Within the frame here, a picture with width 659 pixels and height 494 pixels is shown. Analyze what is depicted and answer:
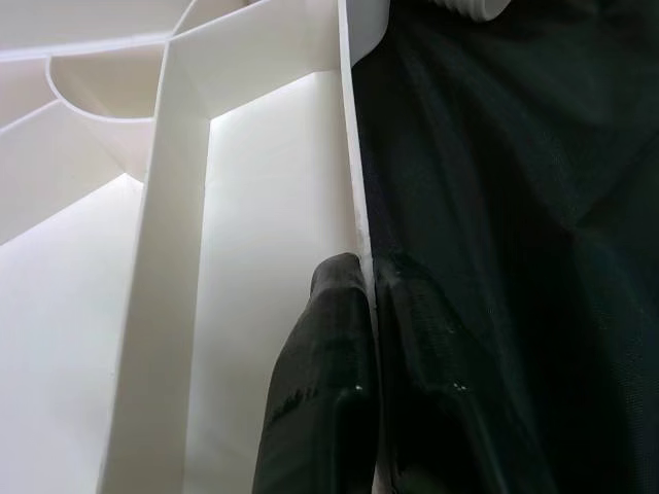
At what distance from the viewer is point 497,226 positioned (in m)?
0.166

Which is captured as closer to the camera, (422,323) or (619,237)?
(422,323)

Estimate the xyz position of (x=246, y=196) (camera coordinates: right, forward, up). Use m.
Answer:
(-0.036, 0.172, 0.021)

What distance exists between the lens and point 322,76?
0.187m

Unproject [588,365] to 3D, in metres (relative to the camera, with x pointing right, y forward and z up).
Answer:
(0.087, 0.142, -0.041)

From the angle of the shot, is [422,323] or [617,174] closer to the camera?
[422,323]

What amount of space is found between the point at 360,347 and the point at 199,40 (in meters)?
0.157

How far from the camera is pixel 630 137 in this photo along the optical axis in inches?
7.14

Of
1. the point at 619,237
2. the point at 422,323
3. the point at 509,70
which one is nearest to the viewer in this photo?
the point at 422,323

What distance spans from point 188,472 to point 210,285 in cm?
6.1

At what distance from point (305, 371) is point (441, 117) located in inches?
6.34

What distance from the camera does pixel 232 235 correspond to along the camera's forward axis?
0.539 feet

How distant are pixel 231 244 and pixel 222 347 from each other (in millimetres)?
40

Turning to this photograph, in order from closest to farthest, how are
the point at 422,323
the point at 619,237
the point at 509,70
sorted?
1. the point at 422,323
2. the point at 619,237
3. the point at 509,70

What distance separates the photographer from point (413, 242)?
0.548 ft

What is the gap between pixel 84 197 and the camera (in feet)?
0.624

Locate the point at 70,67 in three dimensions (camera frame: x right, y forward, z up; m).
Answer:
(-0.114, 0.180, 0.077)

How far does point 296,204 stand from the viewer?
16.5cm

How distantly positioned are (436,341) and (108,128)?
0.169 metres

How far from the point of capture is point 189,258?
0.155 meters

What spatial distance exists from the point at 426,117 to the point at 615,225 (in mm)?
90

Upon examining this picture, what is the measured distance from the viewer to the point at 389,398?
0.222ft

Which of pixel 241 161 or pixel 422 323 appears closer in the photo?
pixel 422 323
